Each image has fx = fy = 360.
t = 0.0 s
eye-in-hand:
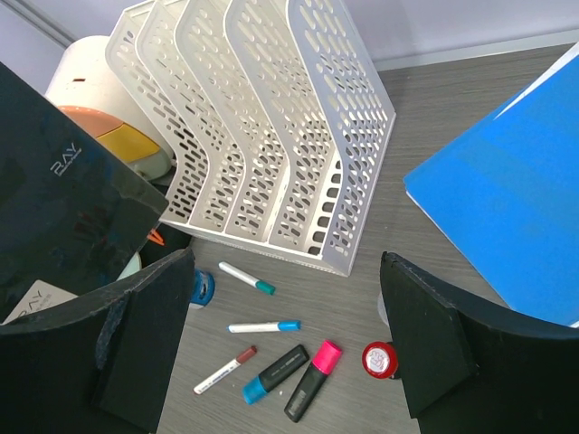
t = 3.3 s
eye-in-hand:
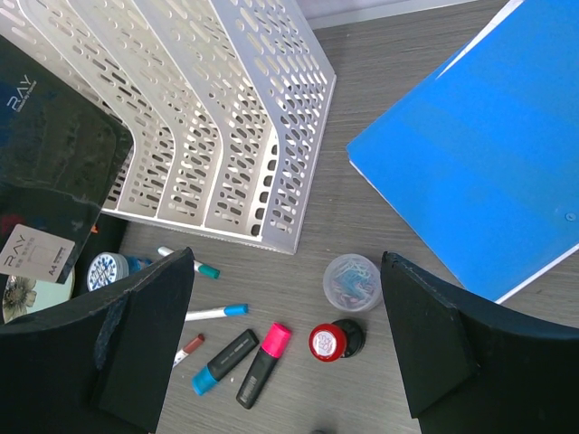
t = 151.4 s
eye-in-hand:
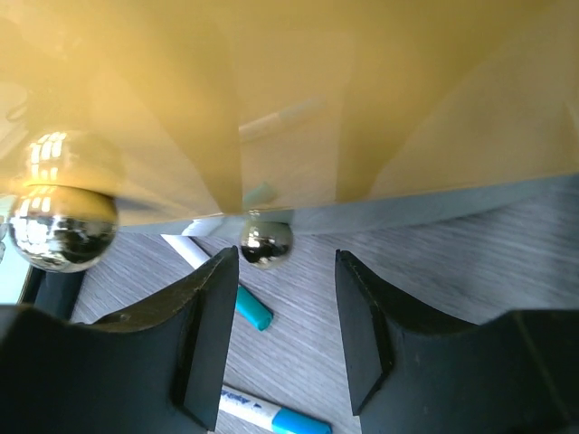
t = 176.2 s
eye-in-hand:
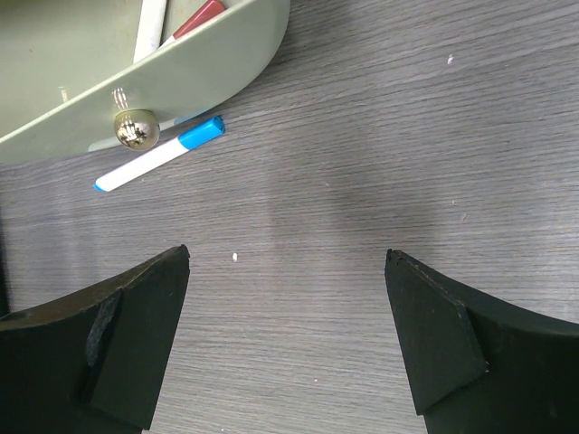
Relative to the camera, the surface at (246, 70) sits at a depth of 6.7 inches.
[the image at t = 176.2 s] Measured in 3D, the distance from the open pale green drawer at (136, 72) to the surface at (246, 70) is 2.0 inches.
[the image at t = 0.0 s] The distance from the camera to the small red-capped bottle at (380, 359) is 13.7 inches.
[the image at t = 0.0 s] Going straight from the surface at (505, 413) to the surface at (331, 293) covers 16.6 inches.
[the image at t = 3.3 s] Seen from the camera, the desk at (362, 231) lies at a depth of 16.6 inches.
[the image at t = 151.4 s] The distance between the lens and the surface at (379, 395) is 3.0 inches.
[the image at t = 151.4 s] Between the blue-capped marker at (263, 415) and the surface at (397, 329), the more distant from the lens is the blue-capped marker at (263, 415).
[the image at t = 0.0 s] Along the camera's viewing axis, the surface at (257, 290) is 21.5 inches out.
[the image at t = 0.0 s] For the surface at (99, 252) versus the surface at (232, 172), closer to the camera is the surface at (99, 252).
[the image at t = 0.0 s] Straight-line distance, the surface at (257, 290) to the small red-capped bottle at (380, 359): 9.6 inches.
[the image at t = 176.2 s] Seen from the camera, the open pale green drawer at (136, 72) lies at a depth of 5.6 inches.
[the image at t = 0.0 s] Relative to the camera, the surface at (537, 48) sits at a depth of 18.0 inches.
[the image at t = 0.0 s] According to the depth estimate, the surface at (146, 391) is 4.0 inches from the camera.
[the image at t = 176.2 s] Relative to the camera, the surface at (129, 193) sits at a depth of 10.8 inches.
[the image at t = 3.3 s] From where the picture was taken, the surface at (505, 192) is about 14.2 inches away.
